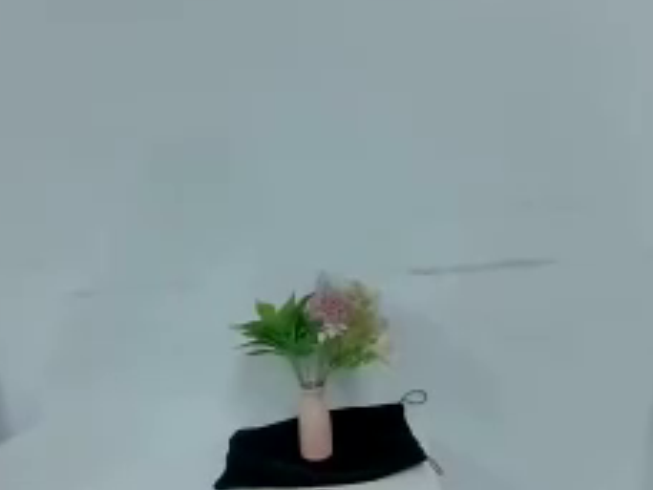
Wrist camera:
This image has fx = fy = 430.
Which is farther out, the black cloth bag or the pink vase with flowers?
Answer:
The black cloth bag.
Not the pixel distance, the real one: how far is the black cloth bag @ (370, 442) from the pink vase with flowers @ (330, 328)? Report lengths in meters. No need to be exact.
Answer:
Roughly 0.25 m.
